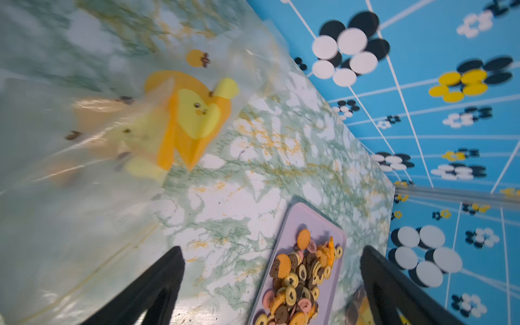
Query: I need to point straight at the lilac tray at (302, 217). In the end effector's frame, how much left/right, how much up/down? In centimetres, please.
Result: right by 8.5 cm / down by 25.3 cm
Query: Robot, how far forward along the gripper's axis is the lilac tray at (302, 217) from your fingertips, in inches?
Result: 10.9 in
